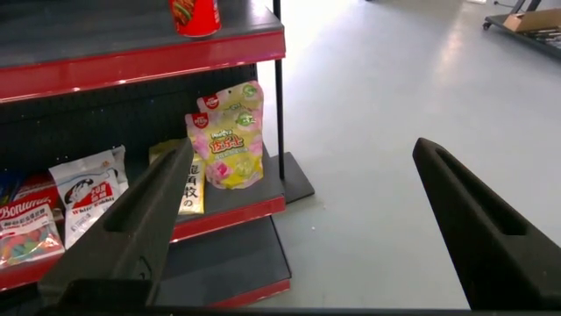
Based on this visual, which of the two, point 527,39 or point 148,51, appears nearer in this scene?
point 148,51

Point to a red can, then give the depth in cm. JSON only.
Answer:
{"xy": [195, 13], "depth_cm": 39.1}

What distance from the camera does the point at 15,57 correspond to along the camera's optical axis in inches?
14.70

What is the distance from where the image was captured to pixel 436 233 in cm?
127.6

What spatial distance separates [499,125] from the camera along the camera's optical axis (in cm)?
183.2

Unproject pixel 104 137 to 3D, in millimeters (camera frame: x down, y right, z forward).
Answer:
(-56, -488, 807)

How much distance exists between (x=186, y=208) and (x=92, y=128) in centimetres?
36.2

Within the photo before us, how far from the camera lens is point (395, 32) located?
284.2cm

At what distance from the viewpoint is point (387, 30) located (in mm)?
2873

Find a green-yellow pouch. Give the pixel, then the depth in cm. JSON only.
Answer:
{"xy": [230, 135], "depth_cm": 68.0}

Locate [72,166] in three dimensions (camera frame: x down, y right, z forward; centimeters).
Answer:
(2.3, -52.3, 72.9)

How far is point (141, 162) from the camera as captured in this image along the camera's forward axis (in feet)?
2.730

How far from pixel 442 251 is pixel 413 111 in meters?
1.038

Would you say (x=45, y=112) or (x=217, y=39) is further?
(x=45, y=112)

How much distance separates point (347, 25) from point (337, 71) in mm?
942

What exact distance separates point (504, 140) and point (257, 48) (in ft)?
6.232

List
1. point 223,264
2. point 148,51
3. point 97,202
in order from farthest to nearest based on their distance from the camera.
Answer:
1. point 223,264
2. point 97,202
3. point 148,51

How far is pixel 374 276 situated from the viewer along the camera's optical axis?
1.145m

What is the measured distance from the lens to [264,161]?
85.0 cm
